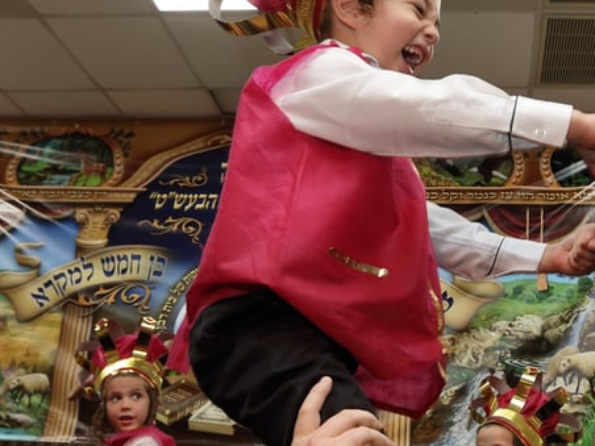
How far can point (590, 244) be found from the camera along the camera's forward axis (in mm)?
1718

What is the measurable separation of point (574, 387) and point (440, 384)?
4184 millimetres

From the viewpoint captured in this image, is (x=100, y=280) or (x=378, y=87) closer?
(x=378, y=87)

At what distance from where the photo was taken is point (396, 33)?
178 centimetres

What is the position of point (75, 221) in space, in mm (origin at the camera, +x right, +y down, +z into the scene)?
(-1567, 14, 6860)

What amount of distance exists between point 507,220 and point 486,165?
4.54 metres

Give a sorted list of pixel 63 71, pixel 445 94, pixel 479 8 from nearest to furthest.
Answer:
1. pixel 445 94
2. pixel 479 8
3. pixel 63 71

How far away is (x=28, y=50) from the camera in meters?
6.66

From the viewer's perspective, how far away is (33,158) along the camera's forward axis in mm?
7219

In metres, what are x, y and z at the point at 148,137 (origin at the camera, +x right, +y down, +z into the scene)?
(-1.10, -0.63, 7.22)

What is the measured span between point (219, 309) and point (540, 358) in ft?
15.0

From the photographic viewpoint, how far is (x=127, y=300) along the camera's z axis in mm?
6473

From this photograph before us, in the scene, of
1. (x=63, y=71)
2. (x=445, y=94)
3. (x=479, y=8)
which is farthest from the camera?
(x=63, y=71)

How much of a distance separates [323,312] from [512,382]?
4.11m

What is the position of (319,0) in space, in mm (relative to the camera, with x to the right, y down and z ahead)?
(53, -452, 1905)

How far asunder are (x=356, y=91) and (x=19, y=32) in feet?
17.8

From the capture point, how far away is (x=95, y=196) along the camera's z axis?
22.8ft

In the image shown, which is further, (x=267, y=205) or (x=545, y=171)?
(x=545, y=171)

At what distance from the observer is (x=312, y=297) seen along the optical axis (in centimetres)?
146

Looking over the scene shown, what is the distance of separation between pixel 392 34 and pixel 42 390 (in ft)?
16.9

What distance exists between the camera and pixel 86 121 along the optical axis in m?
7.36

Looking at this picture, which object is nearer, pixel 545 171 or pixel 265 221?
pixel 265 221

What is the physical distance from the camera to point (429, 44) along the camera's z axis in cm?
186
